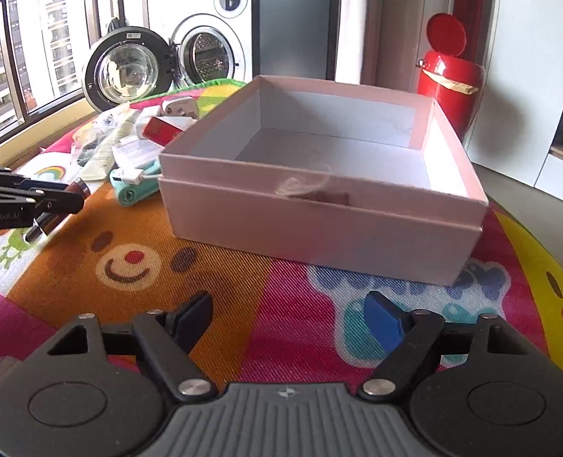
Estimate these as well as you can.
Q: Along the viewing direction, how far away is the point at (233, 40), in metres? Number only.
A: 1.189
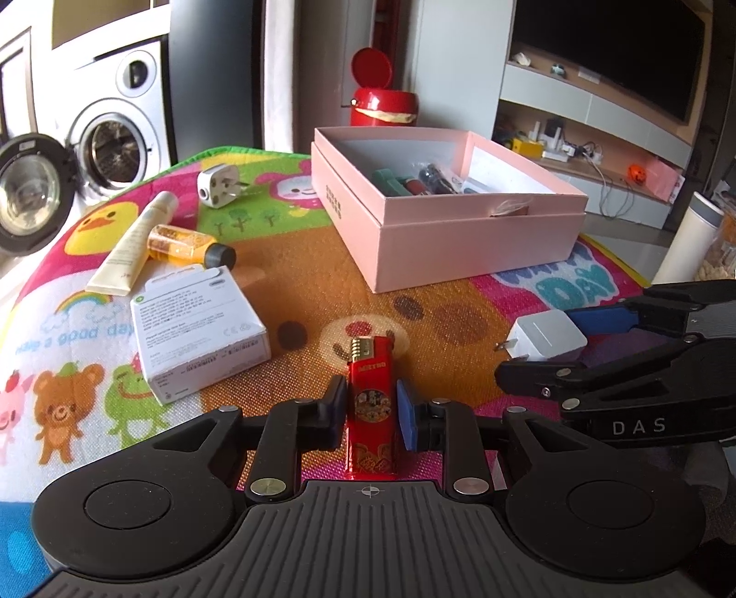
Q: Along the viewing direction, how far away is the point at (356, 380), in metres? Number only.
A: 0.143
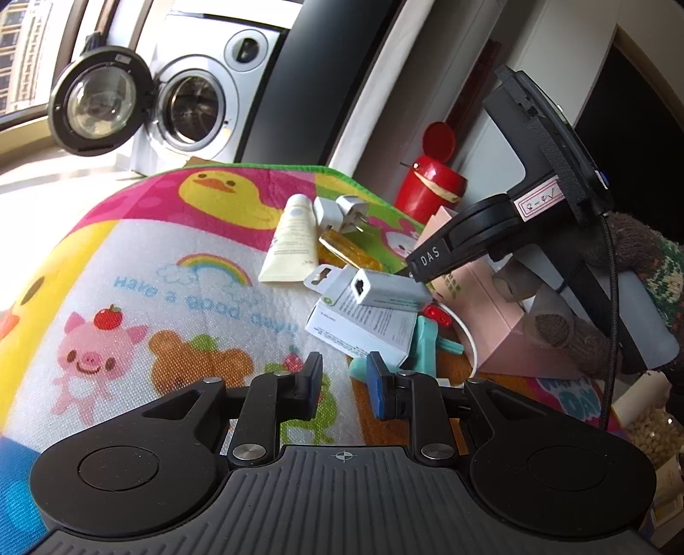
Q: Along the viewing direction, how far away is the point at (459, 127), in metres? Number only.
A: 1.554
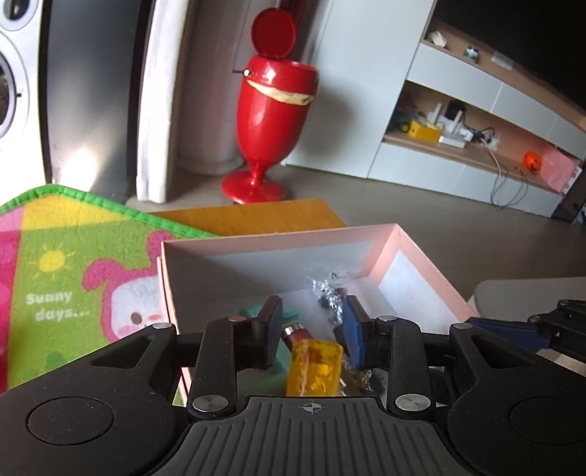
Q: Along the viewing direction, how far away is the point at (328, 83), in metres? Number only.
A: 1.402
